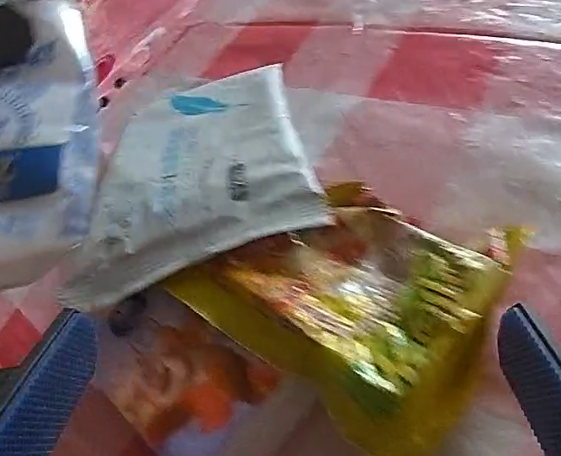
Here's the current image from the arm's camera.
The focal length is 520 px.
As for the white wet-wipe packet at 206,173 and the yellow snack bag at 366,312, the farther away is the white wet-wipe packet.
The estimated depth of the small printed carton at 206,396 from the camera is 143 mm.
The distance from the camera to the point at 276,18 is 306 mm.
A straight line from the white wet-wipe packet at 206,173 to the yellow snack bag at 366,312 would be 82 mm long.
